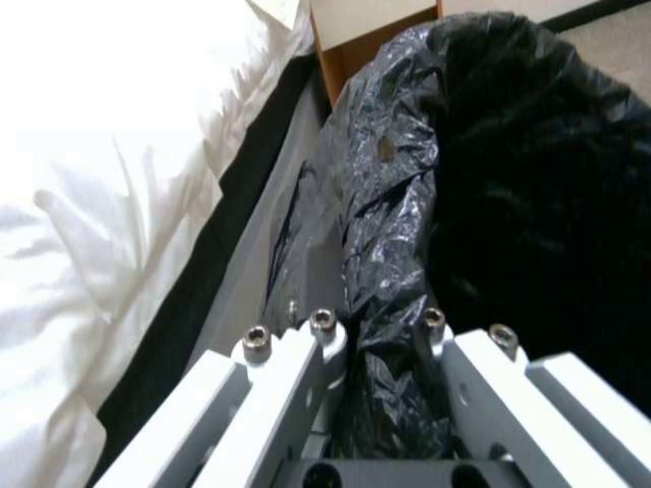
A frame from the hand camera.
Question: Which one is closer to the lens, pixel <182, 158> or the bag at <529, 169>, in this image? Answer in a sentence.
Answer: Weighing pixel <182, 158> against the bag at <529, 169> for camera distance, the nearer is the bag at <529, 169>.

Question: Which one is closer to the lens, pixel <28, 432> or pixel <524, 398>, in this image? Answer in a sentence.
Answer: Weighing pixel <28, 432> against pixel <524, 398> for camera distance, the nearer is pixel <524, 398>.

Question: Which one is closer to the lens, pixel <312, 183> or pixel <7, 334>, in this image? Answer in a sentence.
Answer: Weighing pixel <312, 183> against pixel <7, 334> for camera distance, the nearer is pixel <312, 183>.

Question: Which one is closer to the lens, pixel <475, 123> or pixel <119, 209>, in this image? Answer in a sentence.
Answer: Weighing pixel <475, 123> against pixel <119, 209> for camera distance, the nearer is pixel <475, 123>.

Question: What is the true 3D distance from pixel <475, 123> to the bag at <529, 169> in centimetres? No need to be exact. Answer in a sentence.
Answer: The real-world distance between pixel <475, 123> and the bag at <529, 169> is approximately 4 centimeters.

